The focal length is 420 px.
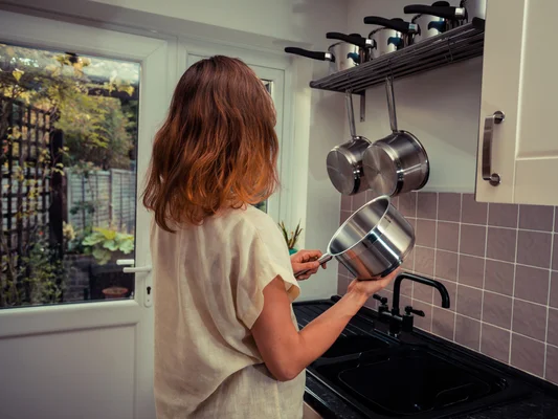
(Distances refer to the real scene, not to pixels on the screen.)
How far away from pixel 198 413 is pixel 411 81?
4.34 feet

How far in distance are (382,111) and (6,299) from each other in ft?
5.26

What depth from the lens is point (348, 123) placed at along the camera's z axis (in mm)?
1949

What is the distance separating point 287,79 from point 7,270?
140cm

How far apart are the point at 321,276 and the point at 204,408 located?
1.18m

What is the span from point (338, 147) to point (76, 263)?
3.70ft

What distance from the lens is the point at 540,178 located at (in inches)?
30.5

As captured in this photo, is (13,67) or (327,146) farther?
(327,146)

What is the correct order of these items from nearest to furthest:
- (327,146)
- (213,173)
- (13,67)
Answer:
1. (213,173)
2. (13,67)
3. (327,146)

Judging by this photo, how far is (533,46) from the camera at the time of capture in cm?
79

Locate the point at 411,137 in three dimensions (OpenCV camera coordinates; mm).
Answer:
(457, -247, 1462)

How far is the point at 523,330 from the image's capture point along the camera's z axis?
3.95ft

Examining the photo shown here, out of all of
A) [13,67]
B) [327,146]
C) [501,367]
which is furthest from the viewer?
[327,146]

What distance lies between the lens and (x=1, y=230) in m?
1.50

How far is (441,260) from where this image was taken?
1.47m

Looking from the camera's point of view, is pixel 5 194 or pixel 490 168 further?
pixel 5 194

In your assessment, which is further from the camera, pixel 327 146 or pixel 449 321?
pixel 327 146

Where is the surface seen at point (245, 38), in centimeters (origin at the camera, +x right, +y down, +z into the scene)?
(-14, -72, 176)

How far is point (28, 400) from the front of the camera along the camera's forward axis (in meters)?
1.52

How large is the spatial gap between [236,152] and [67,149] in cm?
109

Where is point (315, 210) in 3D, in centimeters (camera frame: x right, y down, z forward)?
(17, 0, 194)

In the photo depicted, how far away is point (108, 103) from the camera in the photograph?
1636 millimetres

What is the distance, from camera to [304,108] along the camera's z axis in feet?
6.41
